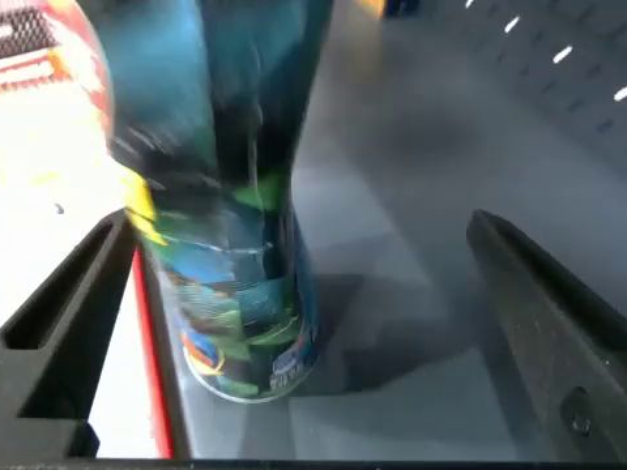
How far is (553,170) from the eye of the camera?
0.308 m

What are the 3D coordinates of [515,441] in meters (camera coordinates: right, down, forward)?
(0.090, 0.093, 0.198)

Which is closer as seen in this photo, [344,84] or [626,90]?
[626,90]

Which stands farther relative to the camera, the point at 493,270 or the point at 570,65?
the point at 570,65

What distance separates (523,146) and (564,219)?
0.237 ft

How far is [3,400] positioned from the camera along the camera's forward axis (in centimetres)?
6.3

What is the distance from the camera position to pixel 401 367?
0.218 metres

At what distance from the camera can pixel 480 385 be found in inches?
8.42

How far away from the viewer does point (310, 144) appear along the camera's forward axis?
0.324 meters

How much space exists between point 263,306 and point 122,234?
5.4 cm

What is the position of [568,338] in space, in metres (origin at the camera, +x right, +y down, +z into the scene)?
(0.049, 0.020, 0.086)

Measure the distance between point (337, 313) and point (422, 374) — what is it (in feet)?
0.170

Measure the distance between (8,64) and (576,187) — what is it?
0.762 metres

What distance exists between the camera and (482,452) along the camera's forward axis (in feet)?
0.636

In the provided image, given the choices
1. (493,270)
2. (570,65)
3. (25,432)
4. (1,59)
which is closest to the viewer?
(25,432)

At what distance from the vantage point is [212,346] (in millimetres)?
158

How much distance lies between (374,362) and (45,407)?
172 mm

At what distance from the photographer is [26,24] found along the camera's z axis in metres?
0.602

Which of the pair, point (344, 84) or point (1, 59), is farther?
point (1, 59)

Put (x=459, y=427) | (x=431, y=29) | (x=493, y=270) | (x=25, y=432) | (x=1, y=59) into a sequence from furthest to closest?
1. (x=1, y=59)
2. (x=431, y=29)
3. (x=459, y=427)
4. (x=493, y=270)
5. (x=25, y=432)

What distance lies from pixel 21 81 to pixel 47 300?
743mm

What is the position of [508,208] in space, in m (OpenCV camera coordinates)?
(0.125, -0.017, 0.286)

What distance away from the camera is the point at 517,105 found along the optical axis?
34.9 cm
